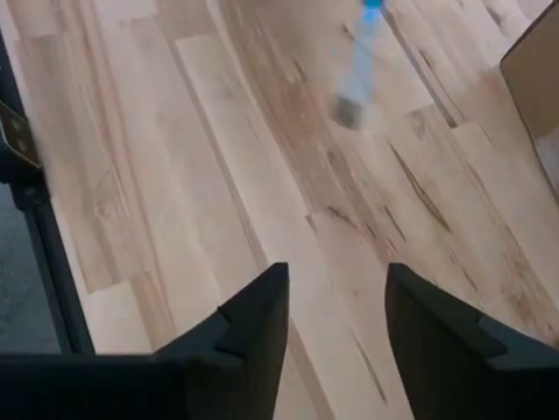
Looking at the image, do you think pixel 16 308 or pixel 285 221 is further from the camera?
pixel 16 308

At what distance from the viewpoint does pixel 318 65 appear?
0.38 metres

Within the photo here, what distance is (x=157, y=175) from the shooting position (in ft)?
1.06

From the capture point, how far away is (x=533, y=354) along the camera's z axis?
0.06 meters

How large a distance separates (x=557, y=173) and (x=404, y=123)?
155 millimetres

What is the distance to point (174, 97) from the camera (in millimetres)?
349

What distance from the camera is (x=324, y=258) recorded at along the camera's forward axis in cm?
31.6

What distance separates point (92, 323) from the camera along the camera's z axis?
11.13 inches

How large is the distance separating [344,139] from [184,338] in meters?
0.31

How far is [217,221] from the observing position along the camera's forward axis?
317 mm

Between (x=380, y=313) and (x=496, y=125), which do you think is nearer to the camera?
(x=380, y=313)

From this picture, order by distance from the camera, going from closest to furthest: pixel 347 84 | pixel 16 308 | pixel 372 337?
1. pixel 372 337
2. pixel 347 84
3. pixel 16 308

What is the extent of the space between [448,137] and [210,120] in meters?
0.23

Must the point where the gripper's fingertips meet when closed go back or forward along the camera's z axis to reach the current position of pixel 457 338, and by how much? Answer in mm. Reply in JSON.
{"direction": "back", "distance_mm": 45}

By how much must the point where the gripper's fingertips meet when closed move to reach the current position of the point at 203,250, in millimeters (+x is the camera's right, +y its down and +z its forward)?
(-78, 13, 199)

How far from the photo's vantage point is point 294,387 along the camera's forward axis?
283mm

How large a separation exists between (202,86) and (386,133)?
180 millimetres

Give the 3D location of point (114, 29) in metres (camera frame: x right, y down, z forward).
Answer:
(-0.156, -0.171, 0.365)

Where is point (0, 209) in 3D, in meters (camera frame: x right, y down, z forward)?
(-0.707, -0.001, 0.989)

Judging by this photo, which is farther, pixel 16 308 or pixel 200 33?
pixel 16 308

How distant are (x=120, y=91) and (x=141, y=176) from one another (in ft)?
0.28

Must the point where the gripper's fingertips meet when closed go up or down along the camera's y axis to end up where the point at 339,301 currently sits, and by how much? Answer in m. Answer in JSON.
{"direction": "down", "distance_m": 0.056}

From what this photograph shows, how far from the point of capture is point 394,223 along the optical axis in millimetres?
333

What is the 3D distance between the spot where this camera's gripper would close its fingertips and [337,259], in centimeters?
21.3

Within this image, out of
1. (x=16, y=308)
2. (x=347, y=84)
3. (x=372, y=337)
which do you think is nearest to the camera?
(x=372, y=337)

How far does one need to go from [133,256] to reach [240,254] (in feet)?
0.27

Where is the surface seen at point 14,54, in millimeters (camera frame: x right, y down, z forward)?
(-234, -138, 345)
